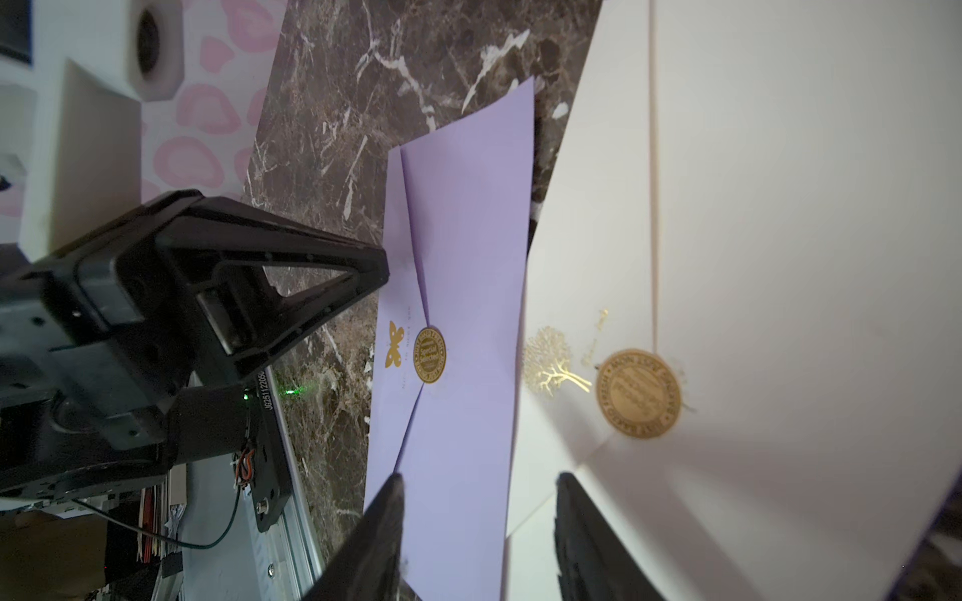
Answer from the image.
Query: Seen from the camera, to align the gripper with the gold butterfly, should I move the gripper right or left?
Result: left
Query: Would someone who claims the gold seal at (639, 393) lies right of the image centre be mistaken?
Result: no
Query: Taking horizontal pixel position as a number rising toward the right, does the gold butterfly score lower than the gold seal?
Result: yes
